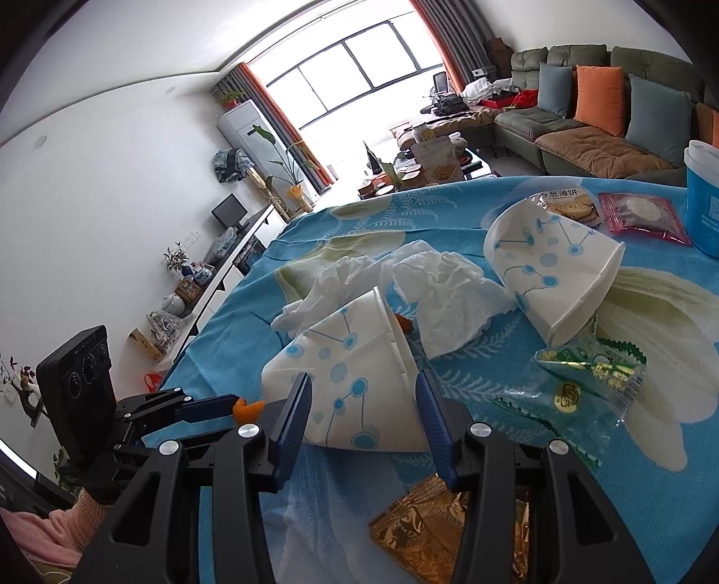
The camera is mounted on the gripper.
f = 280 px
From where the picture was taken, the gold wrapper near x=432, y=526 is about 8.0 cm away.
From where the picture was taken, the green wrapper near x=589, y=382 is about 7.3 cm away.
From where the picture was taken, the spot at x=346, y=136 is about 410.2 cm away.
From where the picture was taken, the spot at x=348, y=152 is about 424.1 cm away.
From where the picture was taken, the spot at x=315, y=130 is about 402.4 cm away.
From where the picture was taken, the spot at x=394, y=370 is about 12.1 cm away.
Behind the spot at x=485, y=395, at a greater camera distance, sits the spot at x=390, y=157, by 313.4 cm.
